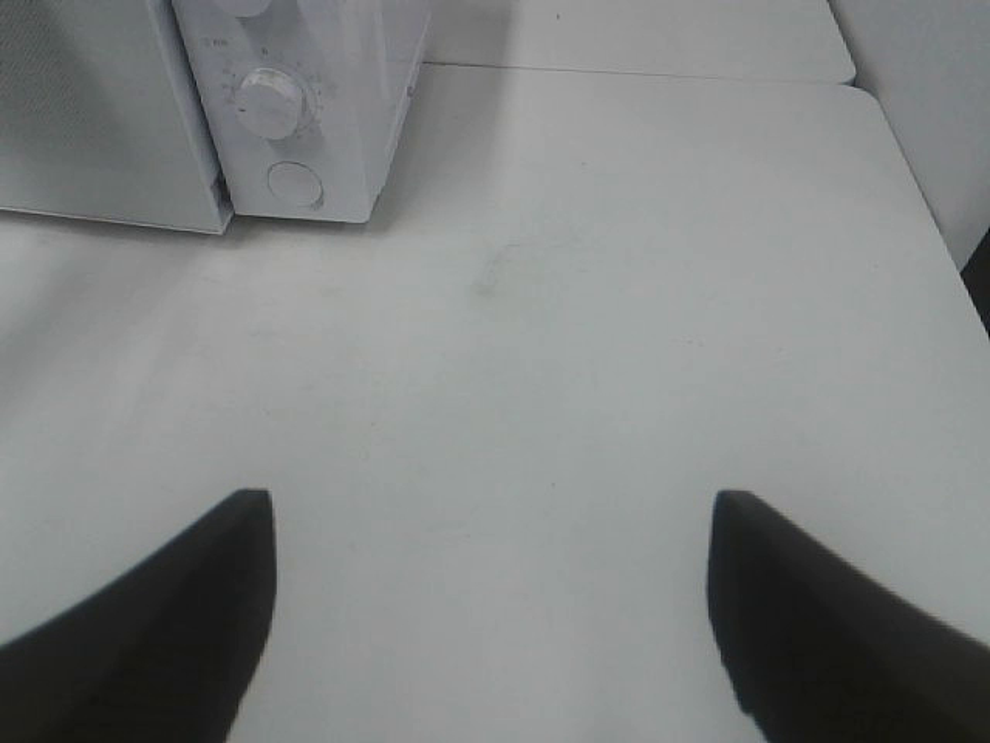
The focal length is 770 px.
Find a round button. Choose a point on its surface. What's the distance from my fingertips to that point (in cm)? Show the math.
Where the fingertips would meet: at (497, 542), depth ≈ 12.0 cm
Round button: at (294, 181), depth ≈ 50.2 cm
Forward = object depth − fingertip depth = 50.2 − 12.0 = 38.2 cm
Right of the fingertips ≈ -13.1 cm
Down from the fingertips ≈ -13.5 cm
Straight-line distance = √(forward² + right² + down²) = √(38.2² + (-13.1)² + (-13.5)²) = 42.6 cm
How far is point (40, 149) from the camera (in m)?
0.501
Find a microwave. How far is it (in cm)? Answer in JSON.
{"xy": [177, 115], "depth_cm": 47.5}
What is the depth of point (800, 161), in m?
0.600
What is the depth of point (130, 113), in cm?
47.7
